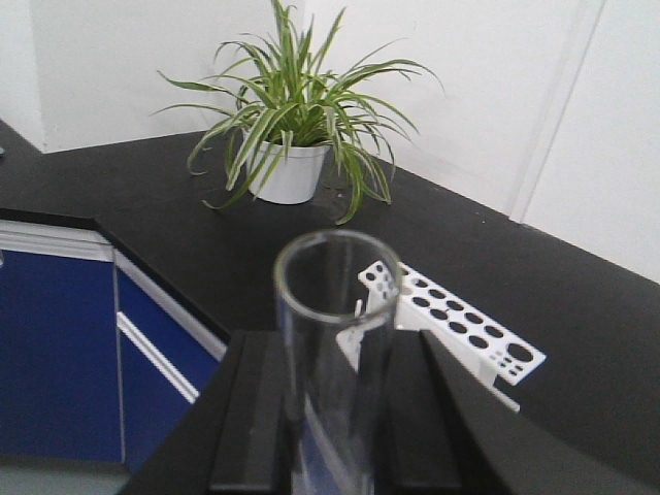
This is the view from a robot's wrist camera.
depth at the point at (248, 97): 44.6 inches
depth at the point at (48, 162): 40.2 inches
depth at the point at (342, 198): 43.2 inches
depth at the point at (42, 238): 35.7 inches
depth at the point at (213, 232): 35.1 inches
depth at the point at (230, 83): 51.5 inches
